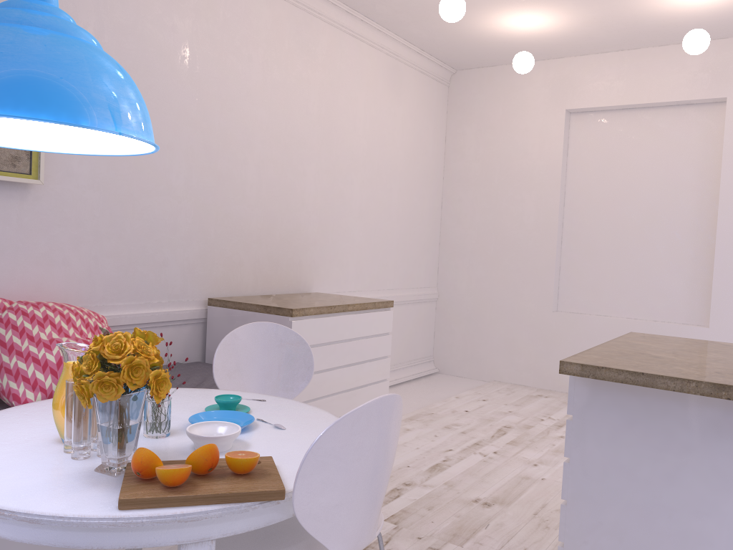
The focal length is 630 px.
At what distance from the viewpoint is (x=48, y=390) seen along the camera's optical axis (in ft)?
8.19

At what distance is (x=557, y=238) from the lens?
18.5ft

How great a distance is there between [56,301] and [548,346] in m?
4.10

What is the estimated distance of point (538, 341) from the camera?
5.70 metres

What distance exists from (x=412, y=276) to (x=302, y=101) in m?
2.08

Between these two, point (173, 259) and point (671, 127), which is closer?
point (173, 259)

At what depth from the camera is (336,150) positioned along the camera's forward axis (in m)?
4.75

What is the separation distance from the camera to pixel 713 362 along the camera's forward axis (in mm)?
2311

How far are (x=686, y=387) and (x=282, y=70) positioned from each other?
10.5ft

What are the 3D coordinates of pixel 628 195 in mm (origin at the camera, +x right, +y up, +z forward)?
(2226, 673, 5400)

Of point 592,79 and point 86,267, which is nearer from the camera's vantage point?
point 86,267

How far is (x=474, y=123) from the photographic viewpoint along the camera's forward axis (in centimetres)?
603

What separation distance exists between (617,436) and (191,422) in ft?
4.67

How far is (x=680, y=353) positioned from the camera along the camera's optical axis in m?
2.48

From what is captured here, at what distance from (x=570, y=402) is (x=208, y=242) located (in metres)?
2.34

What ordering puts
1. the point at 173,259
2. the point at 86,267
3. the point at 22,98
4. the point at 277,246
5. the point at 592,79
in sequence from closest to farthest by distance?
the point at 22,98 → the point at 86,267 → the point at 173,259 → the point at 277,246 → the point at 592,79

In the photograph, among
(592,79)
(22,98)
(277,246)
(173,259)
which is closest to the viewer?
(22,98)

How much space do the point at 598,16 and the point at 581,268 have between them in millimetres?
2101

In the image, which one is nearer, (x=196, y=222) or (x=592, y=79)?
(x=196, y=222)

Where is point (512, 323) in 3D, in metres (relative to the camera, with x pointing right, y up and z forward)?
(1.35, -0.44, 5.83)

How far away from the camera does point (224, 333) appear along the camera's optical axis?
12.0 feet

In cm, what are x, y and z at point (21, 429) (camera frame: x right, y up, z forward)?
(-98, -44, 180)

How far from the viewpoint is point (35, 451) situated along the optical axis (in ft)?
5.34
